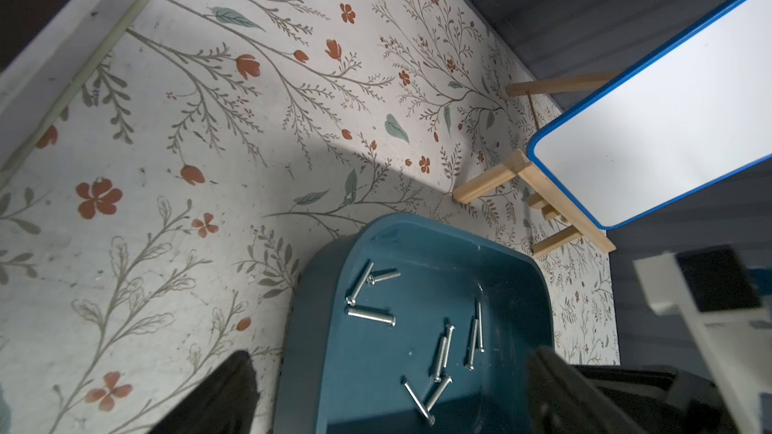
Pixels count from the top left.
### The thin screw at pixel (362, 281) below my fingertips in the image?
no

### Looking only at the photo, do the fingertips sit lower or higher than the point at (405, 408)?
higher

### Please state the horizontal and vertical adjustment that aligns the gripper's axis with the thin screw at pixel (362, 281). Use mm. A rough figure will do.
left 18, down 67

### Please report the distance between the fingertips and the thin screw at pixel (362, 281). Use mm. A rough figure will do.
127

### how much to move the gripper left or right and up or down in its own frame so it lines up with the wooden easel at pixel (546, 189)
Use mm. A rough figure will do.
right 141, down 41

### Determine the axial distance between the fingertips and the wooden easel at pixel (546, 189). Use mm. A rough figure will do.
186

